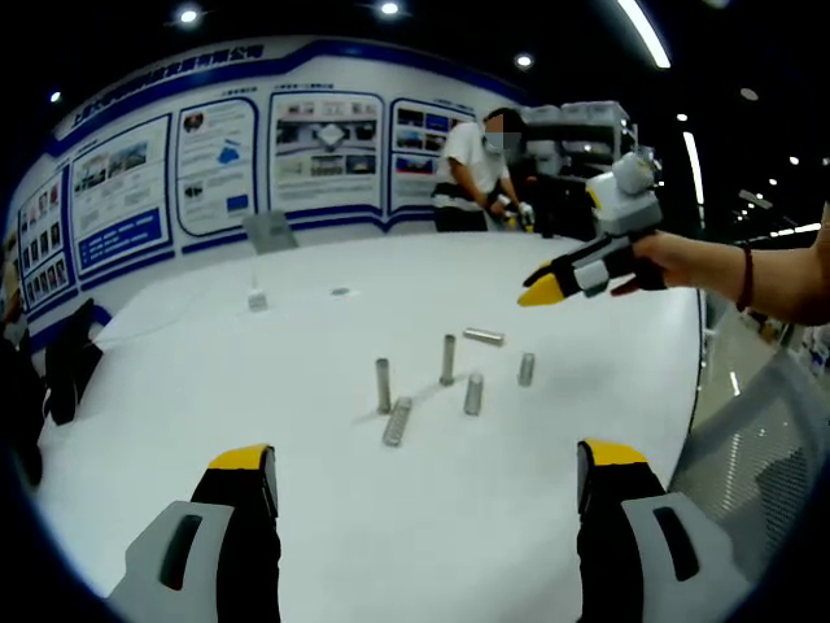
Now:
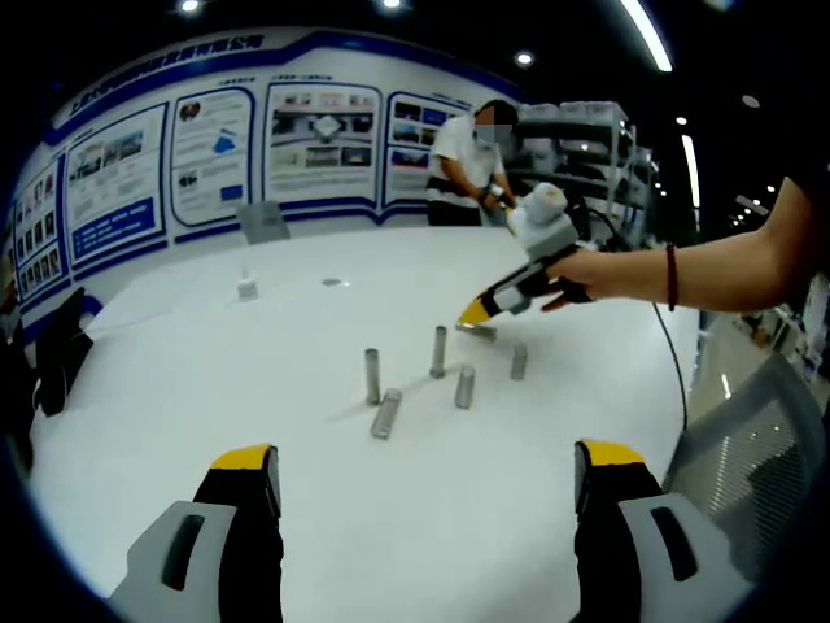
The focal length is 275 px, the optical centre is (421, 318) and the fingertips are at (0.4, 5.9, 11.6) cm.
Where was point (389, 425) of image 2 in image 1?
[400, 433]
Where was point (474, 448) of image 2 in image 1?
[482, 453]
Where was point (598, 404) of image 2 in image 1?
[605, 406]
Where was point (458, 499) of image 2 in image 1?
[467, 502]
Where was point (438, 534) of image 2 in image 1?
[447, 536]
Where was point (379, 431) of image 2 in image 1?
[390, 439]
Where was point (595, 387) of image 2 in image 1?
[603, 389]
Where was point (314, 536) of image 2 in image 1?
[324, 540]
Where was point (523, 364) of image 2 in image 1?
[530, 369]
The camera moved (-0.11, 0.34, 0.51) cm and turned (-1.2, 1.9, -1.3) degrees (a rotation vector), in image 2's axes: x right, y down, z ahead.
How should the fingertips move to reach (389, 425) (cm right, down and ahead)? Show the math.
Match in image 1: (400, 433)
Lens distortion: small
Corrected for the turn = (400, 433) rotated by (1.2, -1.9, 1.3) degrees = (388, 426)
Shift in x = 388 − 389 = -1 px, too small to triangulate
Estimated depth ≈ 22.2 cm
Right of the camera ≈ -2.8 cm
Down from the camera ≈ 9.2 cm
Offset = (right, down, depth) − fingertips = (-2.8, 9.2, 22.2) − (0.4, 5.9, 11.6) = (-3.2, 3.3, 10.6) cm
Would the fingertips close on that exact spot? no
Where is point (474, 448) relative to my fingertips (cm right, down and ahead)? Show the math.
Match in image 1: (482, 453)
Lens distortion: small
Corrected for the turn = (482, 453) rotated by (1.2, -1.9, 1.3) degrees = (469, 446)
Shift in x = 469 − 474 = -5 px, too small to triangulate
Estimated depth ≈ 20.9 cm
Right of the camera ≈ 4.4 cm
Down from the camera ≈ 10.8 cm
Offset = (right, down, depth) − fingertips = (4.4, 10.8, 20.9) − (0.4, 5.9, 11.6) = (4.0, 4.9, 9.3) cm
Would the fingertips close on that exact spot? no
